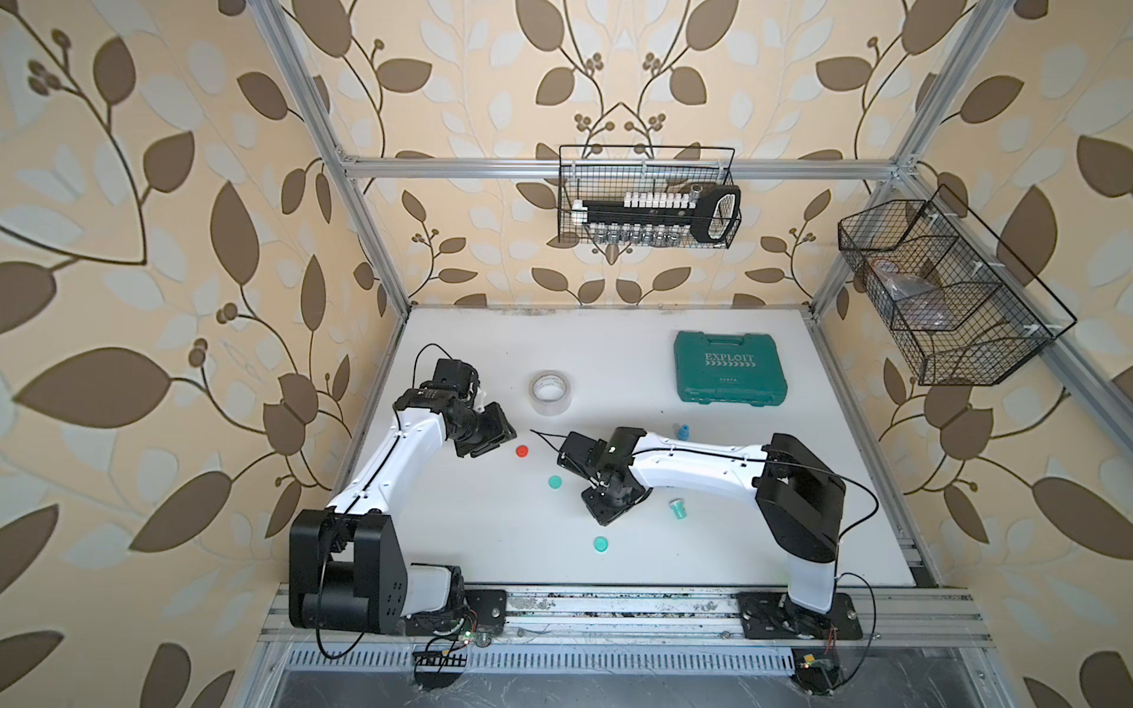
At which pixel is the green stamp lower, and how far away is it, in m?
(677, 505), 0.868 m
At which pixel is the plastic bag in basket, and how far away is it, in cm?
(920, 304), 71.3 cm
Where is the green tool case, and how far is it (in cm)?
(709, 368), 104.3 cm
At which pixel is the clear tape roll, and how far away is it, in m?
(550, 392), 1.043 m
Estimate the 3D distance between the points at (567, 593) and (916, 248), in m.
0.942
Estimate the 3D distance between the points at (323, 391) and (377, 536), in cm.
61.4
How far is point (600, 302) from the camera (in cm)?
125.8
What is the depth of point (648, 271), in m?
1.166
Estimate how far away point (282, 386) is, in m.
0.783
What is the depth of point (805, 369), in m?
1.091
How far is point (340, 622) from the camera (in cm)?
42.4
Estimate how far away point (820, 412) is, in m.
1.020
